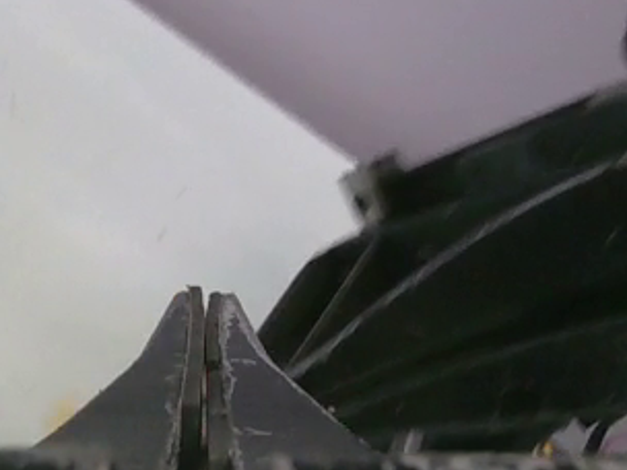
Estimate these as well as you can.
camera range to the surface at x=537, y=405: 0.173 m
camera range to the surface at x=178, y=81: 0.686 m
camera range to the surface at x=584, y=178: 0.171 m
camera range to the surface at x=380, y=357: 0.178 m
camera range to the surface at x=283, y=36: 0.796 m
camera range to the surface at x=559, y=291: 0.173 m
